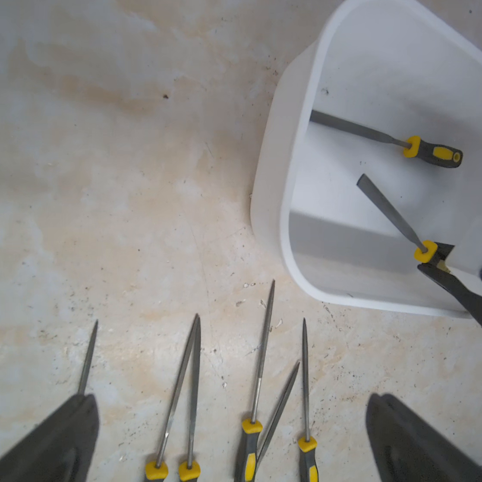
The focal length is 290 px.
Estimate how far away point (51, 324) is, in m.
0.179
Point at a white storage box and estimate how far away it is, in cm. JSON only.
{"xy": [390, 70], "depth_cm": 20.6}
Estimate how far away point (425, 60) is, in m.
0.189
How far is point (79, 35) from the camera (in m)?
0.158
